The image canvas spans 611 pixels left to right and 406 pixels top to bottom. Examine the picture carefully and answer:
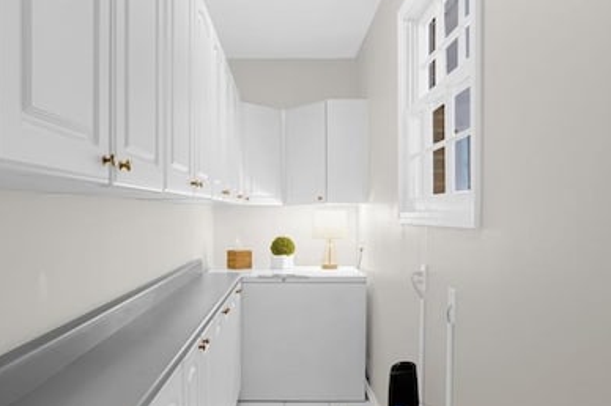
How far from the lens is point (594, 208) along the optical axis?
1065mm

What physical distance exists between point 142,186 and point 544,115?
1.03 m

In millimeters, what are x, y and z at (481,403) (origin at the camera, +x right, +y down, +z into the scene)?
(555, 640, 1660)

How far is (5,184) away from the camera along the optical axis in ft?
3.30

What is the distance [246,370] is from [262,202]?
127cm

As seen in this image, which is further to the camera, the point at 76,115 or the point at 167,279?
the point at 167,279

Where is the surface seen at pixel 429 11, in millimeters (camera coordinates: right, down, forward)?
(601, -939, 2569)

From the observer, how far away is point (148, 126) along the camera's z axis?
1.39m

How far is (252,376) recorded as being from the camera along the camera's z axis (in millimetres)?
3562

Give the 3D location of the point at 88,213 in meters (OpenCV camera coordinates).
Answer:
(-0.76, 0.04, 1.75)

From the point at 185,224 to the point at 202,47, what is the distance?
1.36m

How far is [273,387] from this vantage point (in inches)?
141

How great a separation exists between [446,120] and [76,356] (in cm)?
170

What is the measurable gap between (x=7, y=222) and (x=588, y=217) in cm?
132

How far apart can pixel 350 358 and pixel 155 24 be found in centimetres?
278

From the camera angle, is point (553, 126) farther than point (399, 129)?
No

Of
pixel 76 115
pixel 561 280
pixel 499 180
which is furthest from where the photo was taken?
pixel 499 180

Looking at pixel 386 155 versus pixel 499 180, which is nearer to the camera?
pixel 499 180

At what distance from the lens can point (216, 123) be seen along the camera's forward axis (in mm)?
2665

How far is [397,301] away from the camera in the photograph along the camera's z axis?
2.85m

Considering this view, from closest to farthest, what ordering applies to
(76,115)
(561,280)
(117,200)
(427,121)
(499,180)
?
(76,115)
(561,280)
(499,180)
(117,200)
(427,121)

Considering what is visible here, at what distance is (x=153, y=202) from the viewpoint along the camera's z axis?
2.59 m

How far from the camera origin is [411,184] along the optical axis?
9.12ft
